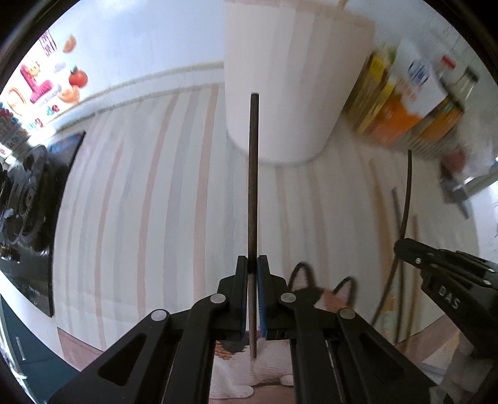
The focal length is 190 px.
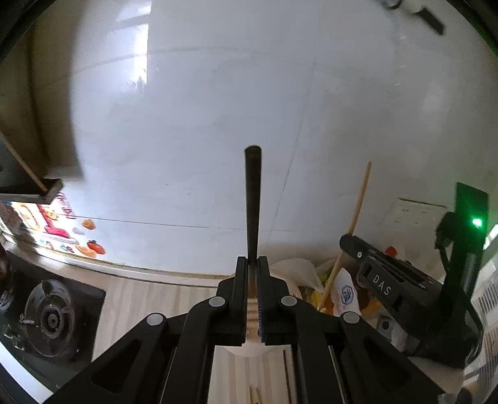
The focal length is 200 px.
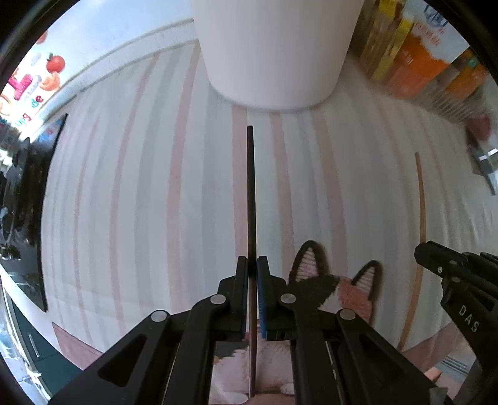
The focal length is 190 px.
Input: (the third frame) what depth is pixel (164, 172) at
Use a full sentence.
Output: Along the camera's viewing axis, pixel (164, 172) is 6.5 inches out.
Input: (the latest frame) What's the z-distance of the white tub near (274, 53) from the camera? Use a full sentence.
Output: Along the camera's viewing axis, the white tub near (274, 53) is 3.9 inches out.
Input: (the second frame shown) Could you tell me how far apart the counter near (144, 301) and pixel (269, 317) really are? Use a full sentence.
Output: The distance from the counter near (144, 301) to pixel (269, 317) is 19.5 inches.
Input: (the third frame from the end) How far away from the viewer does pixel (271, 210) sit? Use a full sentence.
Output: The distance between the lens and pixel (271, 210) is 8.9 inches.
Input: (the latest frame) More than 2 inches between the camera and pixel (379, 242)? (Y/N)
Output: Y
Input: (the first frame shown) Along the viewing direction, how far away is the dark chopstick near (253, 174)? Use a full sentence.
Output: The camera is separated from the dark chopstick near (253, 174) by 4.9 inches.
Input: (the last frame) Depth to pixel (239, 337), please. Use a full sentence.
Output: The camera is separated from pixel (239, 337) by 2.4 inches.
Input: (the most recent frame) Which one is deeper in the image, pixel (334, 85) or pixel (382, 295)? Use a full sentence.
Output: Comparing pixel (334, 85) and pixel (382, 295), the more distant object is pixel (334, 85).
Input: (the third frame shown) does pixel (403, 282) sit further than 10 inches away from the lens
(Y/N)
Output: N
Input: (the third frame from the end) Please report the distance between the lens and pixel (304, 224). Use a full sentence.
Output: Relative to the camera, pixel (304, 224) sits at a depth of 8.7 inches.
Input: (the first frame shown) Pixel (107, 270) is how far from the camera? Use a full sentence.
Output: The camera sees pixel (107, 270) at a depth of 7.7 inches.
